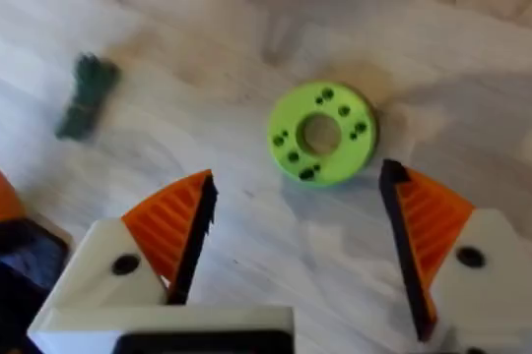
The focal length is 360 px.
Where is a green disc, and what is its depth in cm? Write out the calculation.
Position in the image: (327, 98)
Opposite edges: (267, 133), (375, 133)
Size in pixels = 375 - 267 = 108 px
Physical size ≈ 9.1 cm
Distance from the camera = focal length × physical size / size in pixels = 360 × 9.1 / 108 = 30.3 cm
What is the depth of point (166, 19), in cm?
35.8
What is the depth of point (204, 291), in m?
0.37
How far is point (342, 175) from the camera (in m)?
0.29
